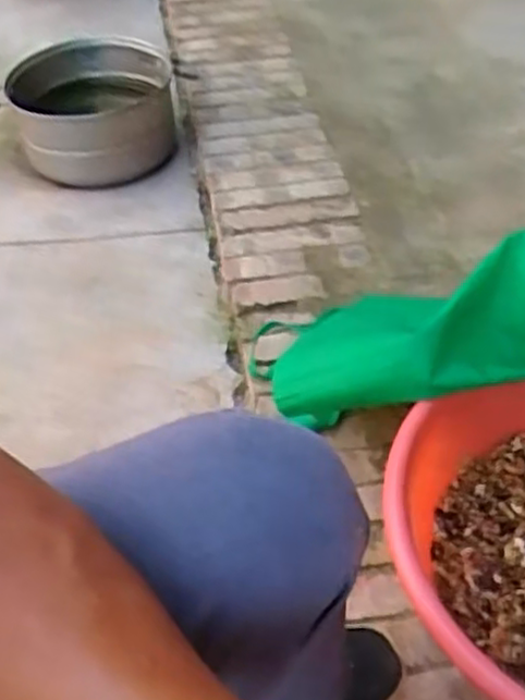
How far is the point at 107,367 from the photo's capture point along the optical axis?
1117mm

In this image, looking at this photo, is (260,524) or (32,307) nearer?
(260,524)

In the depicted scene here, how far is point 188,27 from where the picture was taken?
1.93 metres

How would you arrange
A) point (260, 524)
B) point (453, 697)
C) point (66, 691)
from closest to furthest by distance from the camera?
point (66, 691) < point (260, 524) < point (453, 697)

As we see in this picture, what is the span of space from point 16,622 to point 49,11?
6.199 feet

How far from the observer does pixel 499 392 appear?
0.89 m

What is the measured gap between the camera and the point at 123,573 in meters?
0.32

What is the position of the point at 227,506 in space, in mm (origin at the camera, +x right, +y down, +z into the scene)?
(-16, 72, 354)

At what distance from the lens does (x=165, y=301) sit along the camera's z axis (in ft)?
4.00

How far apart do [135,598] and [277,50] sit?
5.490 feet

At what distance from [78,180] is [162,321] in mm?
363

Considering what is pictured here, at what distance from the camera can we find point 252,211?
1302 millimetres

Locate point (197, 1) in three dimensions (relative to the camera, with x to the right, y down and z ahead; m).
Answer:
(-0.148, -0.790, 1.861)

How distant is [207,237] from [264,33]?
2.386ft

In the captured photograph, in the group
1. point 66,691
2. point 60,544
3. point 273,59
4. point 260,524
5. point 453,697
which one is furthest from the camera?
point 273,59

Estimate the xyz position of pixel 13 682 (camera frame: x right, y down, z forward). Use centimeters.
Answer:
(-9.3, 12.4, 28.2)

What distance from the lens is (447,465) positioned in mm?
859

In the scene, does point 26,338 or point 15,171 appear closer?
point 26,338

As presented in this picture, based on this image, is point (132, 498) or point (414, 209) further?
point (414, 209)

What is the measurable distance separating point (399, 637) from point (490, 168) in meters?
0.90

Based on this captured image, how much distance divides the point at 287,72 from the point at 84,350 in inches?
37.98

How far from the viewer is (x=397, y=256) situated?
1.24 metres

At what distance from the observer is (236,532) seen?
0.35 meters
